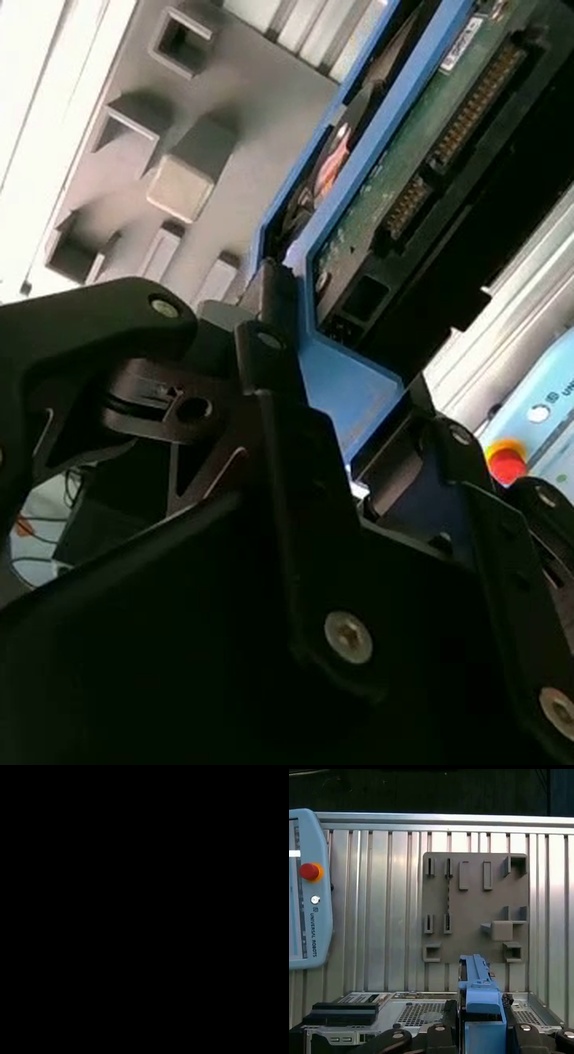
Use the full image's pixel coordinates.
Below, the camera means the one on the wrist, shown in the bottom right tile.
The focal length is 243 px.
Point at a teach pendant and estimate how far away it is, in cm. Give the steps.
Position in the image: (291, 882)
Edge pixels: (300, 809), (300, 969)
Size in pixels = 969 - 809 = 160 px
Actual size ≈ 29.3 cm
Depth = focal length * actual size / size in pixels = 243 * 29.3 / 160 = 44.5 cm
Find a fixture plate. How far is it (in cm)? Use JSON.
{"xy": [475, 907], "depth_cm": 47.3}
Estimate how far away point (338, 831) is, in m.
0.483
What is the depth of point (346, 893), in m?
0.479
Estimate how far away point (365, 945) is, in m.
0.475
